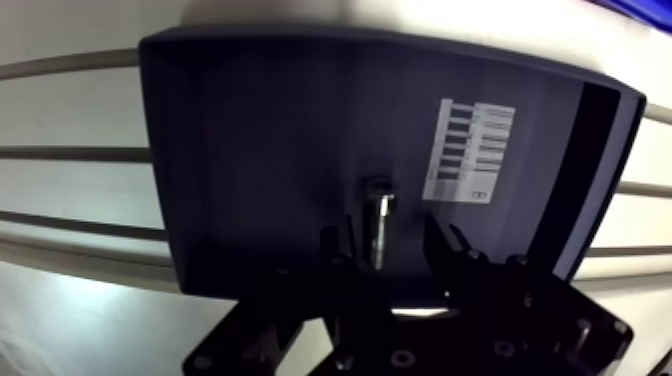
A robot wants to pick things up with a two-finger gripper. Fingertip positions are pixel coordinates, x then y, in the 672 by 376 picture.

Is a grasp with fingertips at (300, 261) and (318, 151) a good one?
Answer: No

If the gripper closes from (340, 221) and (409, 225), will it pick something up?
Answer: Yes

